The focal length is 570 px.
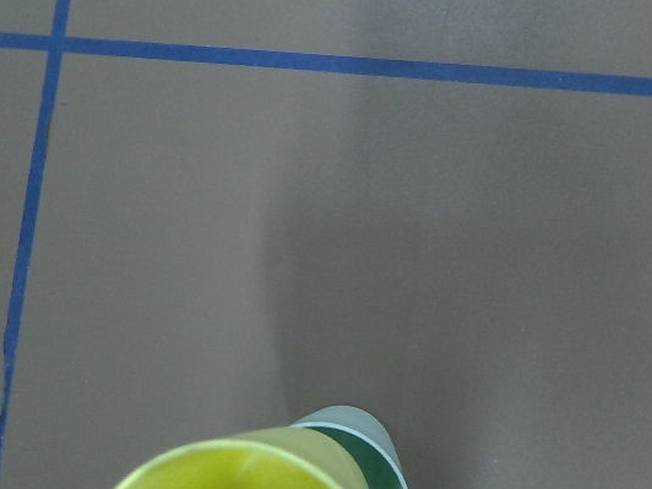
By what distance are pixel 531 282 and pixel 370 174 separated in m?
0.11

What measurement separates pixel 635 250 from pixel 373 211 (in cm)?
14.3

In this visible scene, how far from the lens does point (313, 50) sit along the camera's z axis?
13.29 inches

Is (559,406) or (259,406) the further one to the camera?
(259,406)

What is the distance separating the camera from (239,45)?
13.57 inches

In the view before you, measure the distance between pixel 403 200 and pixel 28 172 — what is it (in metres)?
0.24

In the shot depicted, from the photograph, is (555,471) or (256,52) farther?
(256,52)

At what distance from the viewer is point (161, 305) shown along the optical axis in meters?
0.34

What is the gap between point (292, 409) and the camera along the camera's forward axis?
1.068 feet

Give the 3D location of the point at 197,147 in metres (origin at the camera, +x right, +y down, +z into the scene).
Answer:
(-0.077, -0.059, 0.344)

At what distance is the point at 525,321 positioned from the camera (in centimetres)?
30.9

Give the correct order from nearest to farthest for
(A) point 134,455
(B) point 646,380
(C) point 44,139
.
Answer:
(B) point 646,380 → (A) point 134,455 → (C) point 44,139

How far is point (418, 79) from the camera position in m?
0.33

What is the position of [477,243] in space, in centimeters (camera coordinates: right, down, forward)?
(8.5, -0.1, 31.6)

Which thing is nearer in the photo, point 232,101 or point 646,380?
point 646,380

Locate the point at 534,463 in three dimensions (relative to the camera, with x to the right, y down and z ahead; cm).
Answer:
(11.4, 11.9, 30.4)

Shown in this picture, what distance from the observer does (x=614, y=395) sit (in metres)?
0.30

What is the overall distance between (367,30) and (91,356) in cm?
25.7

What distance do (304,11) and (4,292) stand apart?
25.5 centimetres

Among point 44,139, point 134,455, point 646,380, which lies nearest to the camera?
point 646,380

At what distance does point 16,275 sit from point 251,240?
154mm

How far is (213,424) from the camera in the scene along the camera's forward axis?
0.33 meters

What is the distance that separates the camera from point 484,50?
32.2 cm
